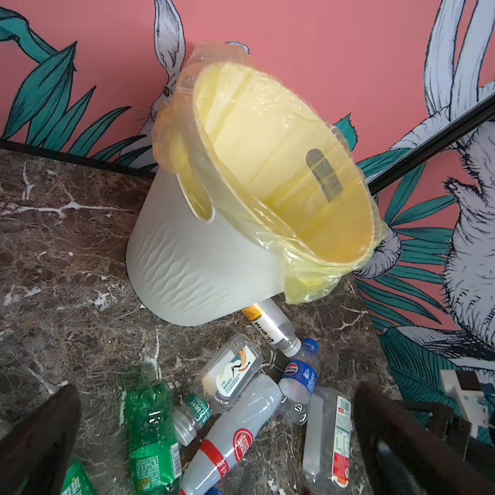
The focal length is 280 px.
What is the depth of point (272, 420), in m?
0.488
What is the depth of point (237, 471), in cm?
41.9
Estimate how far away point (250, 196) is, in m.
0.232
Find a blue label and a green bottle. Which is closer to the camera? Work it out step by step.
Blue label: pixel (298, 370), depth ≈ 50.3 cm
Green bottle: pixel (155, 463), depth ≈ 32.1 cm
Depths: 32.1 < 50.3
Answer: green bottle
